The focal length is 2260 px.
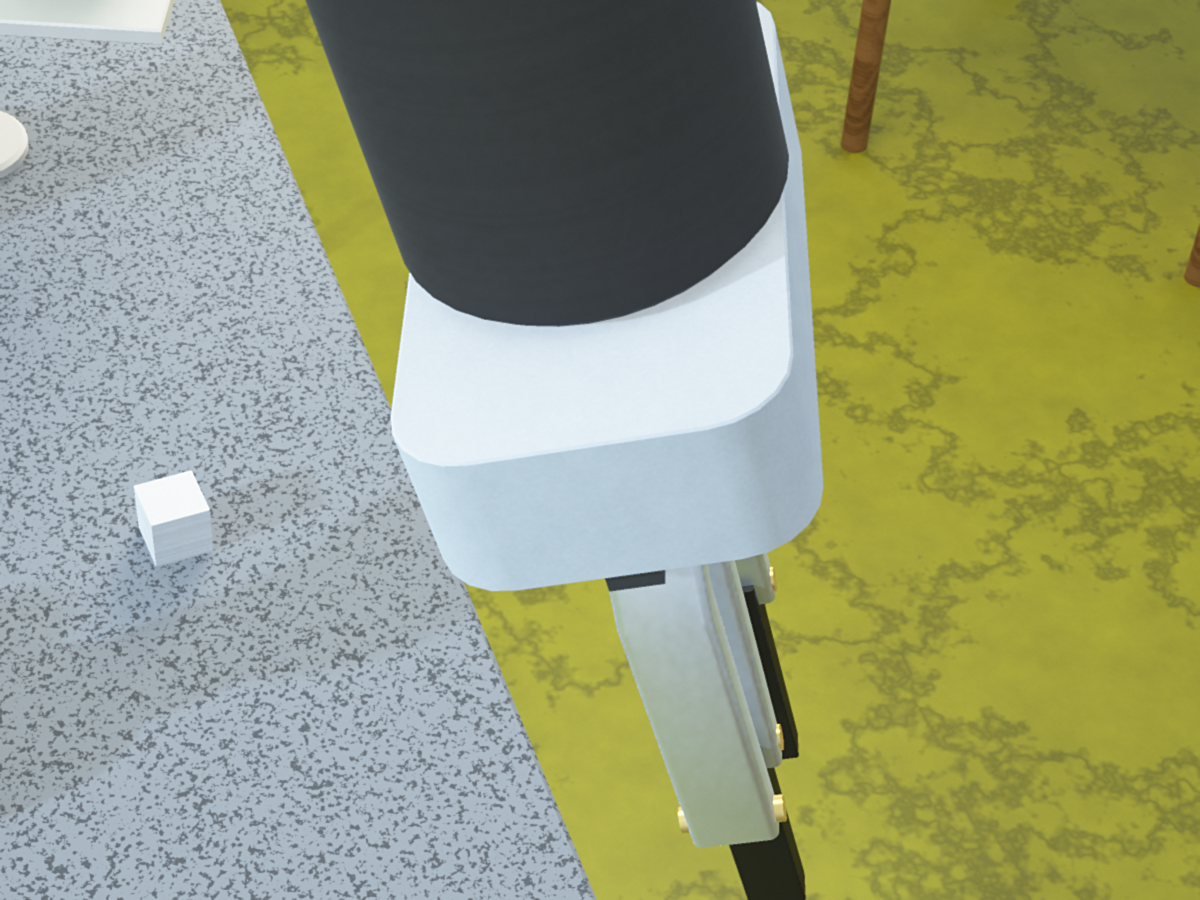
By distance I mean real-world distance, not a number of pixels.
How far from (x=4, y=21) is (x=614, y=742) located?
3.104 ft

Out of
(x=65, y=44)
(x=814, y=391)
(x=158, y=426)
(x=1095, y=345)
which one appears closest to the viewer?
(x=814, y=391)

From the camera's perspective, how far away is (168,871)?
77.3 centimetres

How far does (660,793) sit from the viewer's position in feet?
5.69

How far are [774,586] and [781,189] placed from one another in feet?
0.37

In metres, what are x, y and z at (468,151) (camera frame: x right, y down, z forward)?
(-0.017, -0.038, 0.292)

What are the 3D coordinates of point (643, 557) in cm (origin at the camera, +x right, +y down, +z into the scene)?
(0.6, 1.5, 31.2)

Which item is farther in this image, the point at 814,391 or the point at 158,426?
the point at 158,426

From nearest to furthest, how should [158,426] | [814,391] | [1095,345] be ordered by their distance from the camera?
[814,391] → [158,426] → [1095,345]

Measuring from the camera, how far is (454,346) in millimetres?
317

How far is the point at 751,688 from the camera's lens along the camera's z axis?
377 millimetres

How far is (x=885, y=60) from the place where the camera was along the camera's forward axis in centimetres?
247.5

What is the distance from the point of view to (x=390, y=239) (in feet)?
7.24

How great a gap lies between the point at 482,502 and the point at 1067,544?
170.2 cm

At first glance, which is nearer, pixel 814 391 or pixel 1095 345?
pixel 814 391

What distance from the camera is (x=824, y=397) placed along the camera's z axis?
207.3cm

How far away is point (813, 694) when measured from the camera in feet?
5.96

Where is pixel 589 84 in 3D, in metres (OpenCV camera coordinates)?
(-0.001, -0.046, 0.285)

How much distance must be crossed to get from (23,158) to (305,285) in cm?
15.9

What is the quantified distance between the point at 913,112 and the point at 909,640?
75.4 cm

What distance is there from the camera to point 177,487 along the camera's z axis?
2.868 feet

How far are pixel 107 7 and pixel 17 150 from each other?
0.11 meters

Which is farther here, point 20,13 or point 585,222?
point 20,13
